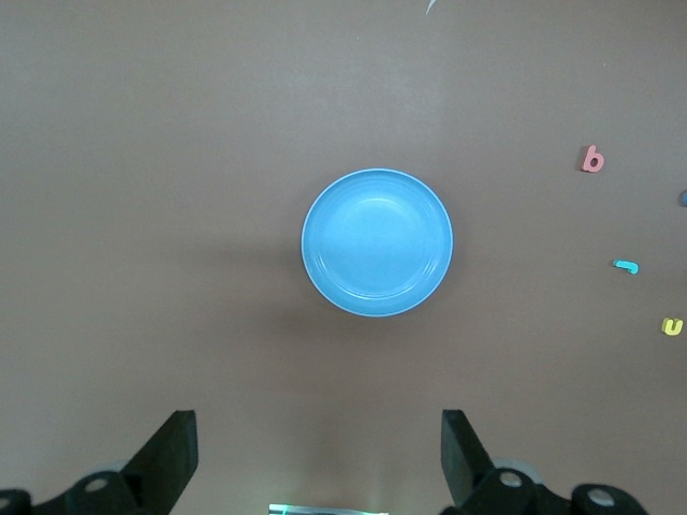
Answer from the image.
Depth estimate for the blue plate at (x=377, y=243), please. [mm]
About 561 mm.

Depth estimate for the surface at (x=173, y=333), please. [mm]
About 595 mm.

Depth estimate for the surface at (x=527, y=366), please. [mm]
About 611 mm.

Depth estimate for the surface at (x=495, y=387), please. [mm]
About 618 mm.

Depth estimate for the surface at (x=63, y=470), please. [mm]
About 647 mm.

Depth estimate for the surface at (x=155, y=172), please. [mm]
About 543 mm.

